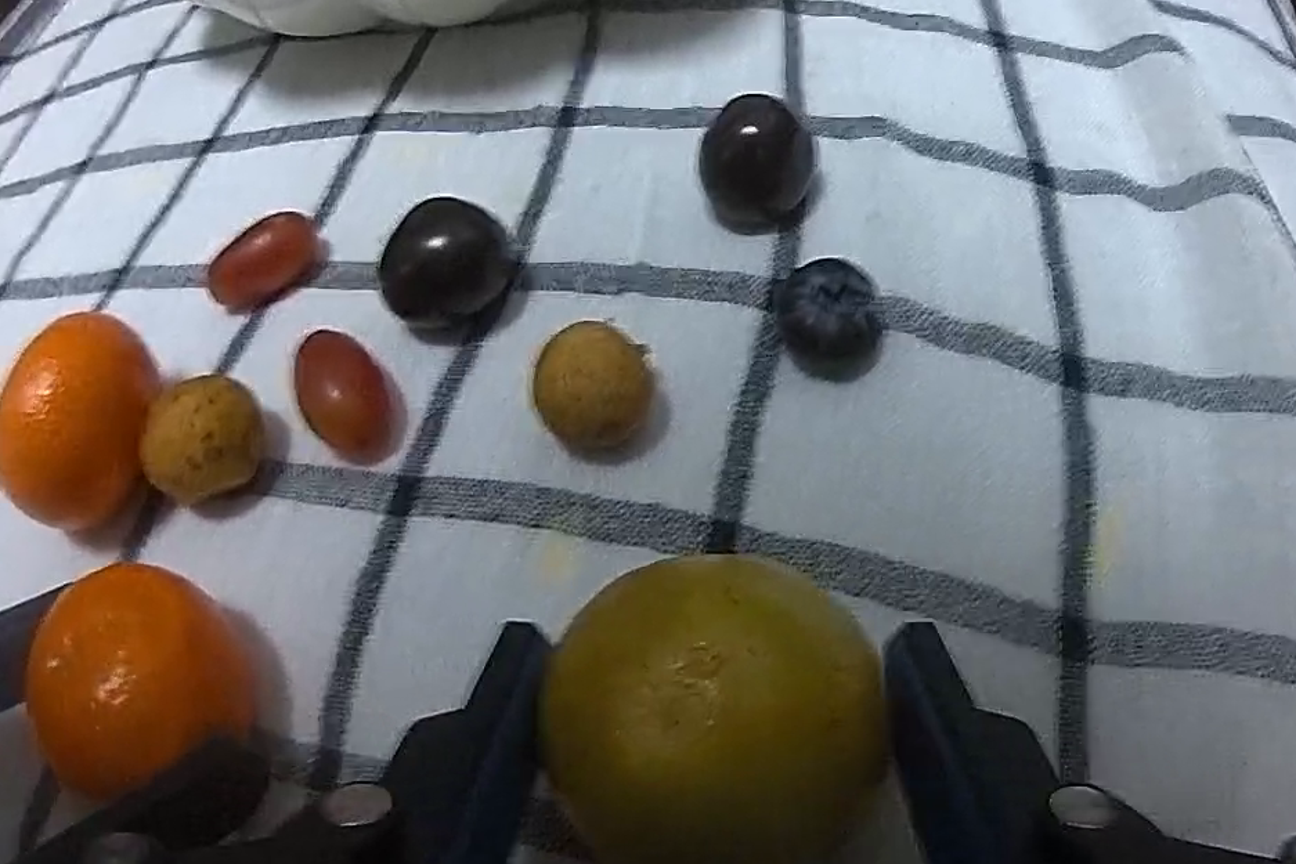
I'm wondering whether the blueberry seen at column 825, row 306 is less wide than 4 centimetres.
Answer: yes
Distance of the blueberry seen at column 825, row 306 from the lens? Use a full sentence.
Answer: As far as I can tell, the blueberry seen at column 825, row 306 is 15.5 centimetres from the camera.
